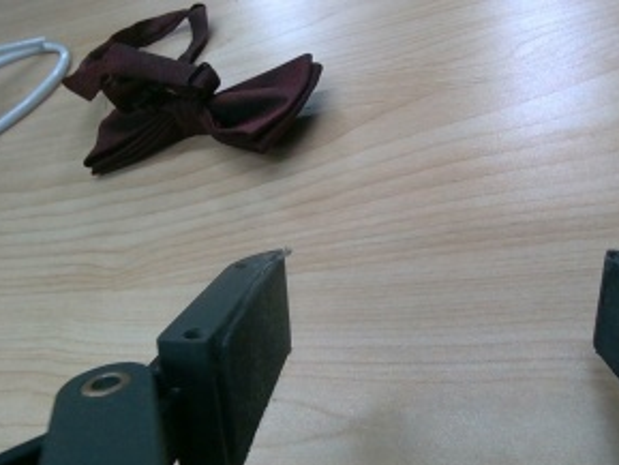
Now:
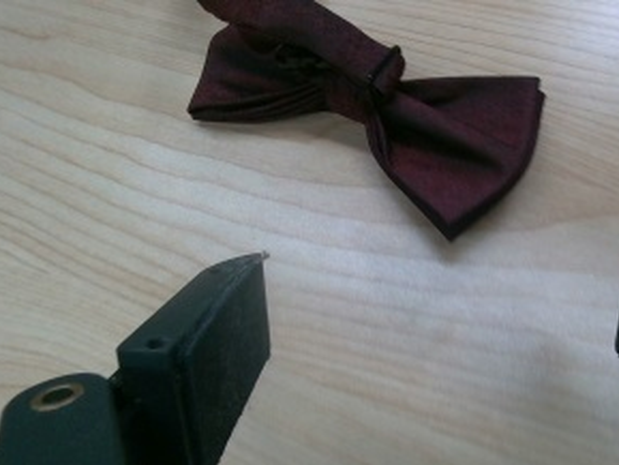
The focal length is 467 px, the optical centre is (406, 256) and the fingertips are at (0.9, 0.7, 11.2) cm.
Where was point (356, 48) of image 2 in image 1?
[175, 68]
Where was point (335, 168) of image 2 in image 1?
[195, 163]
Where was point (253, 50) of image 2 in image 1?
[125, 113]
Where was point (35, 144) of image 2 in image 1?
out of view
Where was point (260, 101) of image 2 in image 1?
[132, 137]
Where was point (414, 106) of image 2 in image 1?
[229, 94]
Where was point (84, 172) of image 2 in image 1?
[14, 235]
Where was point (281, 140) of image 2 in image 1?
[156, 164]
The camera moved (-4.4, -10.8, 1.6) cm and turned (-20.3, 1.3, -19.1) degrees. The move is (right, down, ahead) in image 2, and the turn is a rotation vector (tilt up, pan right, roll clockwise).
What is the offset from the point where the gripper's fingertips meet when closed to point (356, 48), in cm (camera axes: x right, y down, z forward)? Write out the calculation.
In image 1: (175, 68)
Lens distortion: small
Corrected for the turn = (175, 68) rotated by (20.3, -1.3, 19.1) degrees = (222, -268)
Parallax in y = -268 - 48 = -316 px
Pixels from centre = -268 - 256 = -524 px
Depth = (focal length * move down - pixels from centre * move ahead) / parallax = (467 * (-10.8) - (-524) * 1.6) / (-316) = (-5043.6 - (-838.4)) / (-316) = -4205.2 / (-316) = 13.3 cm
Right of the camera = (x - centre x) * depth / focal length = (356 - 406) * 13.3 / 467 = -1.4 cm
Down from the camera = (y - centre y) * depth / focal length = (48 - 256) * 13.3 / 467 = -5.9 cm
From the fingertips = (right, down, depth) - fingertips = (-1.4, -5.9, 13.3) - (0.9, 0.7, 11.2) = (-2.3, -6.6, 2.1) cm
Between the fingers? no
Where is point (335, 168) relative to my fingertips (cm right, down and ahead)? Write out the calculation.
In image 1: (195, 163)
Lens distortion: small
Corrected for the turn = (195, 163) rotated by (20.3, -1.3, 19.1) degrees = (223, -115)
Parallax in y = -115 - 168 = -283 px
Pixels from centre = -115 - 256 = -371 px
Depth = (focal length * move down - pixels from centre * move ahead) / parallax = (467 * (-10.8) - (-371) * 1.6) / (-283) = (-5043.6 - (-593.6)) / (-283) = -4450 / (-283) = 15.7 cm
Right of the camera = (x - centre x) * depth / focal length = (335 - 406) * 15.7 / 467 = -2.4 cm
Down from the camera = (y - centre y) * depth / focal length = (168 - 256) * 15.7 / 467 = -3.0 cm
From the fingertips = (right, down, depth) - fingertips = (-2.4, -3.0, 15.7) - (0.9, 0.7, 11.2) = (-3.3, -3.7, 4.5) cm
Between the fingers? no
